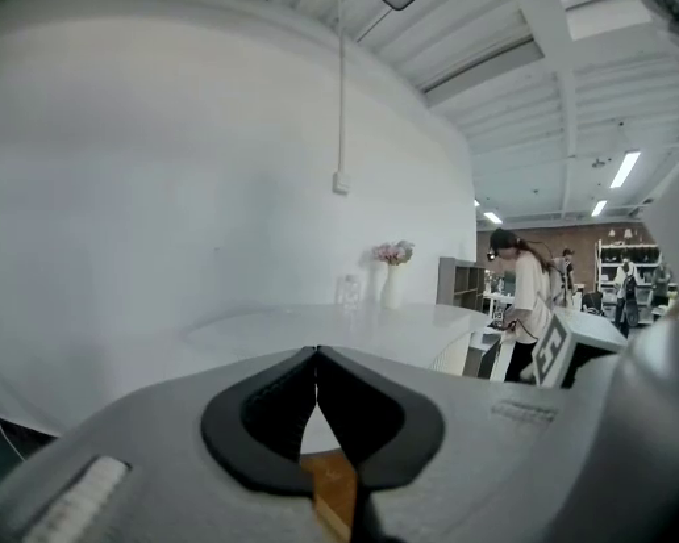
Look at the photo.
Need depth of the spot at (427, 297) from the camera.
Maybe 57.5 in.
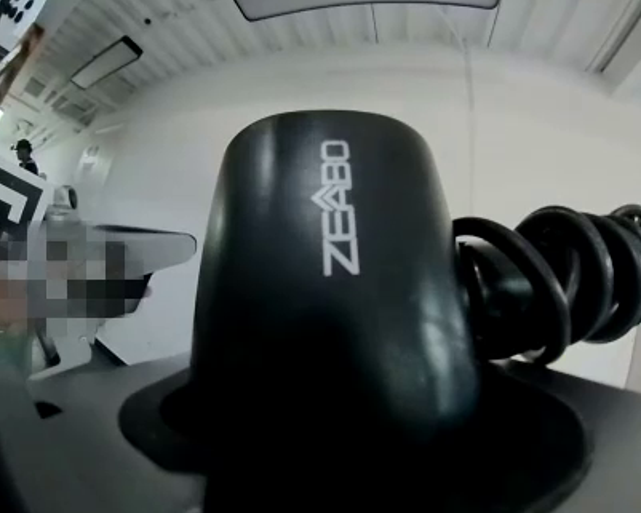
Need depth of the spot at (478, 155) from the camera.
Maybe 37.8 in.
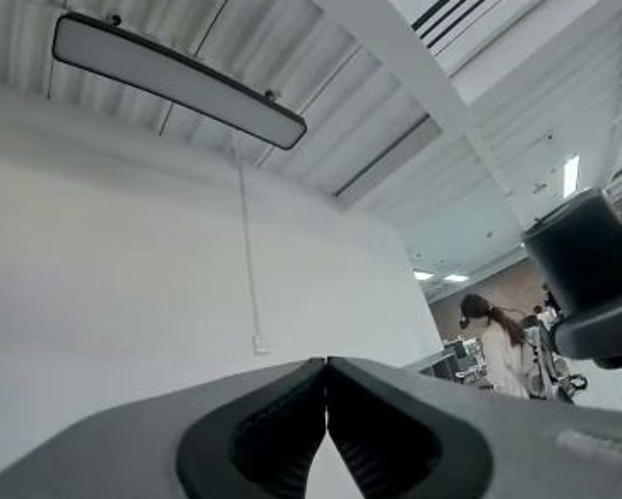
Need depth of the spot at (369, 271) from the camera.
Maybe 86.1 in.
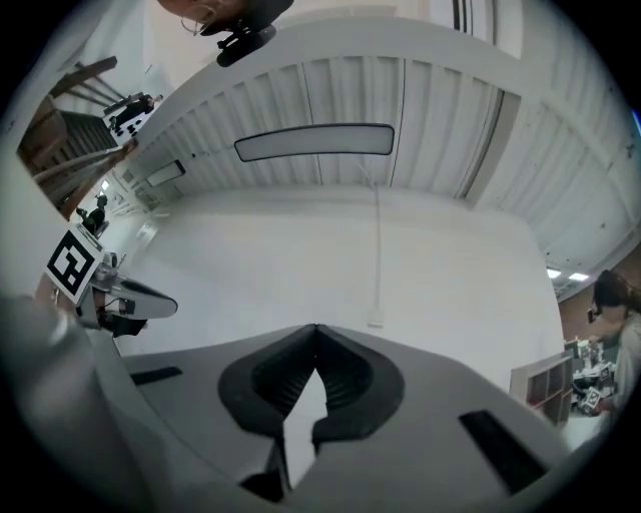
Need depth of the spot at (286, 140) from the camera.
Maybe 36.1 in.
